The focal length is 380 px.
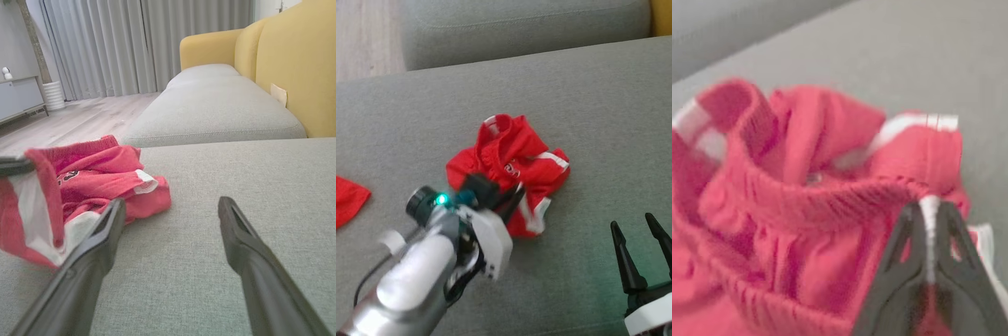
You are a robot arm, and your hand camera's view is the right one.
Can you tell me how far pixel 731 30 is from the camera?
57.4 centimetres

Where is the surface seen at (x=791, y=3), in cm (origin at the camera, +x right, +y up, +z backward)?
(-7.2, 25.6, -61.9)

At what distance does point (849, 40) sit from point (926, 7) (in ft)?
0.415

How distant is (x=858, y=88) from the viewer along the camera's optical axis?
0.341 metres

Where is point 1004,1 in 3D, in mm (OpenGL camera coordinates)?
(212, 221, -461)

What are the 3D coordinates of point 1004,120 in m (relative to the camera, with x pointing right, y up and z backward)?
(0.133, 0.040, -0.287)

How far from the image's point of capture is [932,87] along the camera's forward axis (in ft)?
1.084

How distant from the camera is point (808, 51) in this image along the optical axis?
0.406 metres

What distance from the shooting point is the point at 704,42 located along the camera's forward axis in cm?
56.1

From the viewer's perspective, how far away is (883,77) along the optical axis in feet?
1.151

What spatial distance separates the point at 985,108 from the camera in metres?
0.300

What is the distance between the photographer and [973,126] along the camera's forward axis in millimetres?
285

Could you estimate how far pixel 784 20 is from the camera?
1.979ft
